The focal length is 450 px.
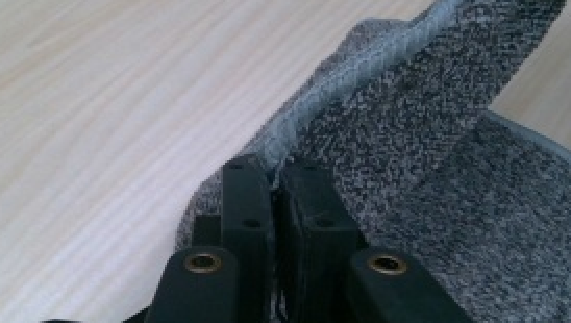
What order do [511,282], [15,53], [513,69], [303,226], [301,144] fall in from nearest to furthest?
1. [303,226]
2. [301,144]
3. [513,69]
4. [511,282]
5. [15,53]

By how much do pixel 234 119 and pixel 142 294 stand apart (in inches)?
3.62

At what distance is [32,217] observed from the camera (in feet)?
0.60

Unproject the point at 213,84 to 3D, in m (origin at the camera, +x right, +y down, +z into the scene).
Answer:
(-0.037, -0.039, 0.229)

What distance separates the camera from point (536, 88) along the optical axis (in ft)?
0.80

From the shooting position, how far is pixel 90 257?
17.5cm

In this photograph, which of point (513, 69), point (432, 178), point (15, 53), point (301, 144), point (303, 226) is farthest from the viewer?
point (15, 53)

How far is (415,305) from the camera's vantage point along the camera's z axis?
65mm

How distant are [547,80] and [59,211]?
0.25 m

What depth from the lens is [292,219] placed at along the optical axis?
3.31 inches

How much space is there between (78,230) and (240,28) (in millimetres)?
140

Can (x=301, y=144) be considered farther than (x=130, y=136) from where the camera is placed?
No

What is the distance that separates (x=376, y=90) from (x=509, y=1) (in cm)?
4.2

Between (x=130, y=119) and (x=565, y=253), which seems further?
(x=130, y=119)

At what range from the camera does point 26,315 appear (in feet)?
0.53

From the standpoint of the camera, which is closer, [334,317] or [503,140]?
[334,317]

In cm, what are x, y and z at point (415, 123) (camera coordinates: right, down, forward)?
(3.5, -1.0, 13.1)

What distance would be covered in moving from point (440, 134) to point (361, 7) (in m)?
0.15

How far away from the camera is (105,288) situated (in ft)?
0.56

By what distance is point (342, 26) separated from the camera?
259mm

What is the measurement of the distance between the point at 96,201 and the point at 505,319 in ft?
0.55

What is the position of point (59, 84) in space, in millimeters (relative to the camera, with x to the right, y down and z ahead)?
(-117, -40, 222)

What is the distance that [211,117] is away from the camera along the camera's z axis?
21.8 cm
